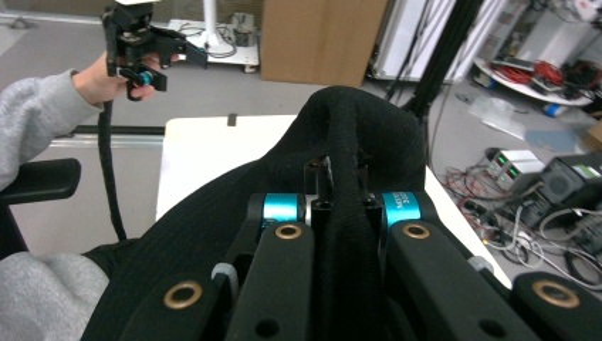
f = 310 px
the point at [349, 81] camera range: 2.3 metres.
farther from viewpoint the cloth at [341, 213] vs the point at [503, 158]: The point at [503, 158].
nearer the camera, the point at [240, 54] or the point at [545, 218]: The point at [545, 218].
